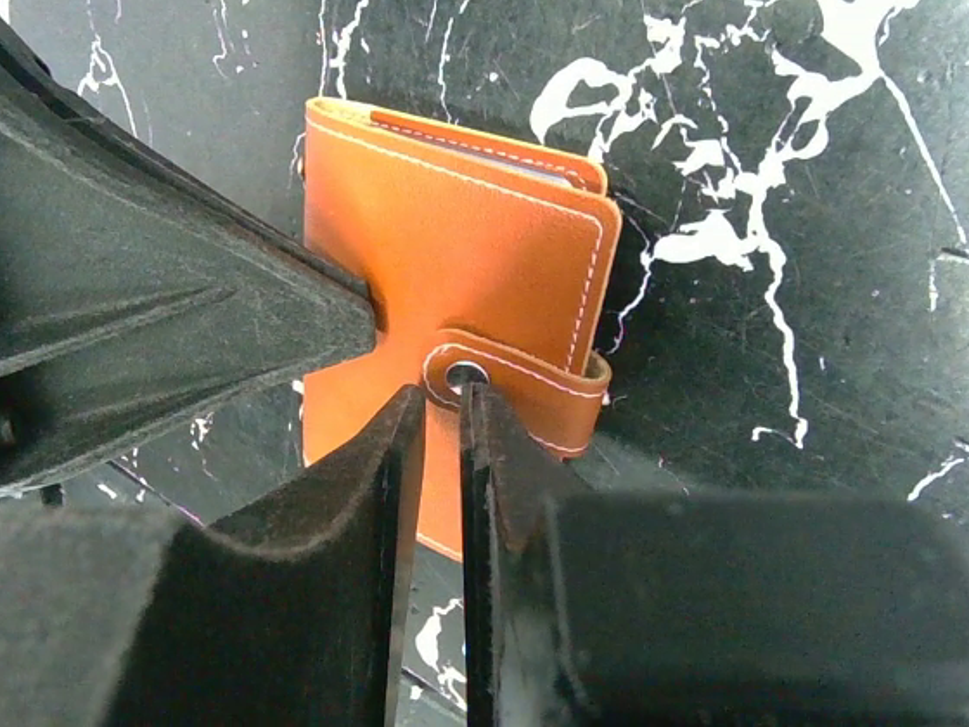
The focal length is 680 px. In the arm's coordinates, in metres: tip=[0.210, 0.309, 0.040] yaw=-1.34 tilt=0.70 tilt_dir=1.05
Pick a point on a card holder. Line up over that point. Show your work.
Card holder: pixel (480, 234)
Where the gripper would land: (447, 390)
Gap right in the picture: about 0.005 m
Gap up in the picture: about 0.035 m
Picture right, in the arm's axes = (cos(yaw), sin(yaw)) = (cos(-1.34), sin(-1.34)) = (0.229, -0.973)
Picture up, in the arm's axes = (-sin(yaw), cos(yaw)) = (0.973, 0.229)
Move = gap right * picture right + gap up * picture up = 0.005 * (0.229, -0.973) + 0.035 * (0.973, 0.229) = (0.035, 0.003) m
Goal = tip + move = (0.210, 0.309) + (0.035, 0.003) = (0.245, 0.312) m
Distance to move = sqrt(0.035^2 + 0.003^2) = 0.035 m
Lined up to begin with (within 0.02 m)? 0.035 >= 0.02, so no
